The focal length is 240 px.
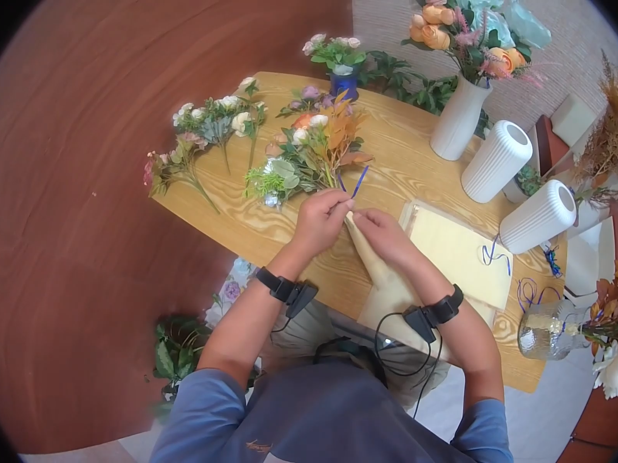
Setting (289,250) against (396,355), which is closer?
(289,250)

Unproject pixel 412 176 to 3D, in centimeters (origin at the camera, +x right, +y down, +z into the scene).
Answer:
(23.8, -12.9, 50.4)

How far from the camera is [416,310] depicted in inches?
13.02

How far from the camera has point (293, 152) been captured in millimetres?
408

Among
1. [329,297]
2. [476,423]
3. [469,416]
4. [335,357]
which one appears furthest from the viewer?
[335,357]

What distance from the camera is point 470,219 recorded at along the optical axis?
0.445 m

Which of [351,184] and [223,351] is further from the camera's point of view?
[351,184]

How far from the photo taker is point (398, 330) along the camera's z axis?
0.387 m

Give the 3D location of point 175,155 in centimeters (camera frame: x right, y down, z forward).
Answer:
(-38.6, -22.2, 58.5)

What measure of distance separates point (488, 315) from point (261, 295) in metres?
0.448

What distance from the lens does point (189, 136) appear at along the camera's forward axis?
0.540m

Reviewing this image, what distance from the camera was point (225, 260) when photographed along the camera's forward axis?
1165mm

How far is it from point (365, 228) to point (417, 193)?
0.201 metres

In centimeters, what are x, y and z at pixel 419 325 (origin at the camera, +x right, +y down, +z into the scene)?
(17.5, 14.9, 32.6)

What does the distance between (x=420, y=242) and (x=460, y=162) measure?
0.868 ft

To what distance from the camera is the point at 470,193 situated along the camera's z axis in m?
0.456

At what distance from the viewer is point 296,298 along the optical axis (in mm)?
393

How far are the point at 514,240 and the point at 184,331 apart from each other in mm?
1317

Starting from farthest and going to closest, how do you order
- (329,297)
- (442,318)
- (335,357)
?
(335,357)
(329,297)
(442,318)

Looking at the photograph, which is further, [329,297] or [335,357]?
[335,357]

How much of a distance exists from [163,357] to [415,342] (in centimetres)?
95.2

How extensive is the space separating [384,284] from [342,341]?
346 millimetres

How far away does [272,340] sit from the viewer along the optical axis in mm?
551
